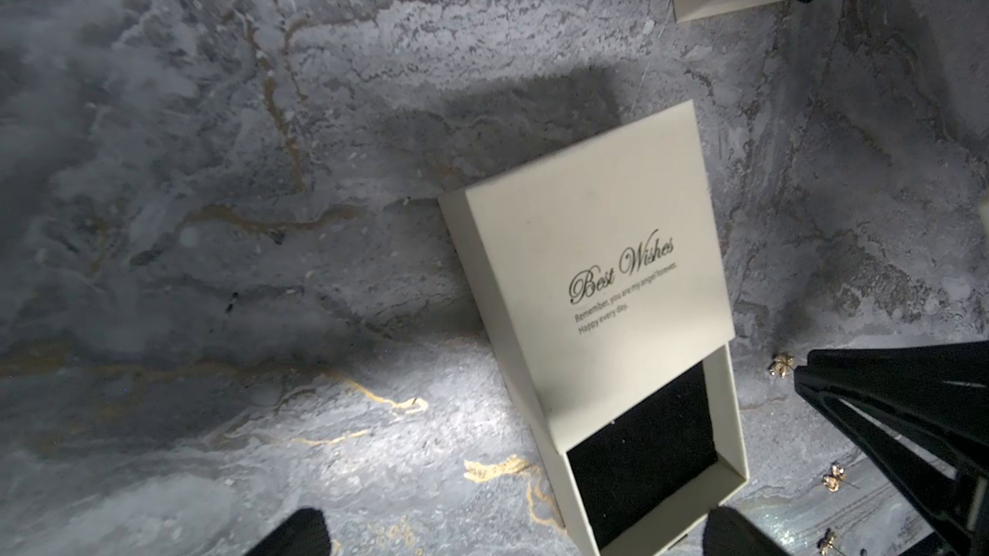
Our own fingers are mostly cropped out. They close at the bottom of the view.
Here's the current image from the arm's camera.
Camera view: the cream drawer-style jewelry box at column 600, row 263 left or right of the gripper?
Right.
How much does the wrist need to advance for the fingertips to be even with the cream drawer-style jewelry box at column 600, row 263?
1.9 in.
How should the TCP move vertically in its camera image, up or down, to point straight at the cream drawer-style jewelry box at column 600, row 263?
Up.
